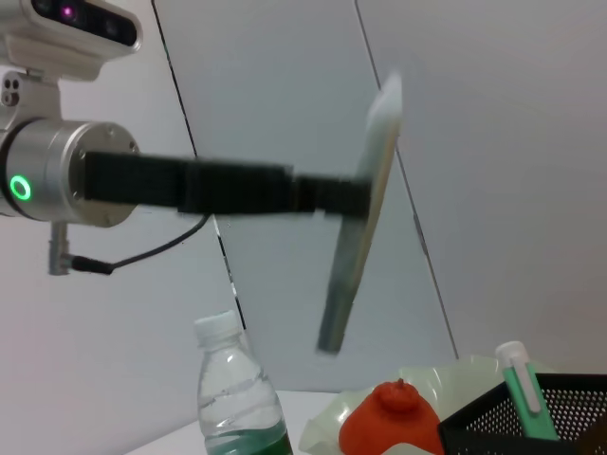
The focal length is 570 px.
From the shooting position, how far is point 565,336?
54.5 centimetres

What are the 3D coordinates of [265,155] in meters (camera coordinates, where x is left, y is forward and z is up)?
(0.065, 0.832, 0.106)

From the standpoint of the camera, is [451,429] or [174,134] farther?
[174,134]

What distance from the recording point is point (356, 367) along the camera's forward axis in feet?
2.530

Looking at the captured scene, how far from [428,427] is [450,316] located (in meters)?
0.185

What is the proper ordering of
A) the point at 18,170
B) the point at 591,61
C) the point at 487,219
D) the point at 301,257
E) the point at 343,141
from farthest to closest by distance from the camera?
the point at 301,257 > the point at 343,141 > the point at 487,219 > the point at 591,61 > the point at 18,170

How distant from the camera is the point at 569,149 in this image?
50.8 centimetres

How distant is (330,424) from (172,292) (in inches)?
17.41

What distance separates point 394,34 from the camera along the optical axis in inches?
24.50

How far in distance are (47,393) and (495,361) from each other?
0.576 meters

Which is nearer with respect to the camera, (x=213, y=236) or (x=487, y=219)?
(x=487, y=219)

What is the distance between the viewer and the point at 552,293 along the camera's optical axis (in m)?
0.546

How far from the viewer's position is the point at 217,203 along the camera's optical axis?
0.816 feet

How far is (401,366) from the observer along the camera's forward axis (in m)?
0.709

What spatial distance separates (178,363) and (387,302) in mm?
362

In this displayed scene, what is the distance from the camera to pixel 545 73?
509 millimetres

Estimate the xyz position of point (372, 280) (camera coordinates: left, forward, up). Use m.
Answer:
(-0.078, 0.718, -0.065)
